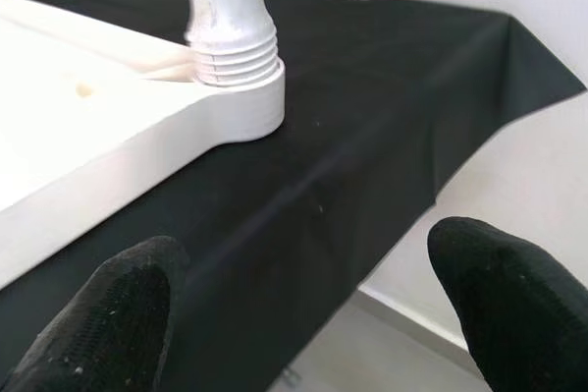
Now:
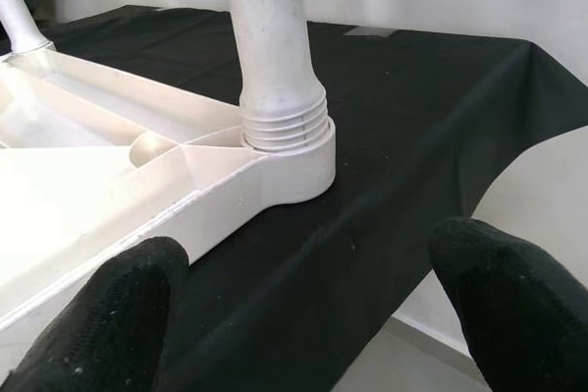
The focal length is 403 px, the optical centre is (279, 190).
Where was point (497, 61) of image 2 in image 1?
[472, 30]
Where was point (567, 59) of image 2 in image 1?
[542, 36]
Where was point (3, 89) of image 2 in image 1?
out of view
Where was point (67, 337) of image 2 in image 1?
on the gripper
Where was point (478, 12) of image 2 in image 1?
out of view
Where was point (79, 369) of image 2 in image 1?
on the gripper
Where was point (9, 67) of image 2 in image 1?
out of view
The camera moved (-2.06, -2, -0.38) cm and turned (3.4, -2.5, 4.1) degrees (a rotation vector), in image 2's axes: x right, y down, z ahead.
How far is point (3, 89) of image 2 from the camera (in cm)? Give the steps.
In image 1: out of view, so can't triangulate
Depth by eye ≈ 44.8 cm
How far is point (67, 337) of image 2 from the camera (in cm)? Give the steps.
In image 1: it moves with the camera, so can't triangulate
Depth by eye ≈ 6.2 cm
